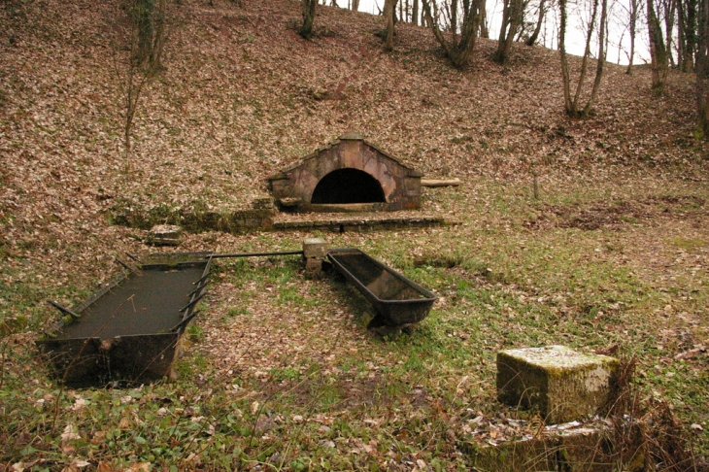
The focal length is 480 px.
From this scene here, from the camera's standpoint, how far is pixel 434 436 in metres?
3.72

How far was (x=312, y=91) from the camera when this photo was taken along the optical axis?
1836 cm

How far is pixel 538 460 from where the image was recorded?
3398 millimetres

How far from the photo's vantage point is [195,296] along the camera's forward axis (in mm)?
6648

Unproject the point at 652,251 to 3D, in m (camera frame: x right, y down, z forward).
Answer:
(6.06, 0.31, 9.70)

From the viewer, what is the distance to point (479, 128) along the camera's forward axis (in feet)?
58.5

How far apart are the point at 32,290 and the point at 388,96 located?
1525cm

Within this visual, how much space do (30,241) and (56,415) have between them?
20.6 feet

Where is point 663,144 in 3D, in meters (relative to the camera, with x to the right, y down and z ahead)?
(11.13, -3.30, 17.12)

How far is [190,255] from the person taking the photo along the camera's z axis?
9266 millimetres

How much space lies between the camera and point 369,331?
655 centimetres

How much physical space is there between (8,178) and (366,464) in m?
9.50

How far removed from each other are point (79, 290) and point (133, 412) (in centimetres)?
432

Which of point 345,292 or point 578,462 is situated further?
point 345,292

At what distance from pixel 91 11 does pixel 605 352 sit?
2158 centimetres

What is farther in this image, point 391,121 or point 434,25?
point 434,25

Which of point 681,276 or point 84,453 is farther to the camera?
point 681,276

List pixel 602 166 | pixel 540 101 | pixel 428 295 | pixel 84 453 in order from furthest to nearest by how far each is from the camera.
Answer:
1. pixel 540 101
2. pixel 602 166
3. pixel 428 295
4. pixel 84 453

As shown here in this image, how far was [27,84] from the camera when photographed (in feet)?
43.0

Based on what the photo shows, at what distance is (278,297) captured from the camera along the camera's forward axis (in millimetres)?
8094

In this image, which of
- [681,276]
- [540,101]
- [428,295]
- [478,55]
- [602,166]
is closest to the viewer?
[428,295]

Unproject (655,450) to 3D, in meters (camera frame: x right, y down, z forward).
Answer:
(2.26, 1.61, 3.58)

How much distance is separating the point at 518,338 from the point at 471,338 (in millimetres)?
624
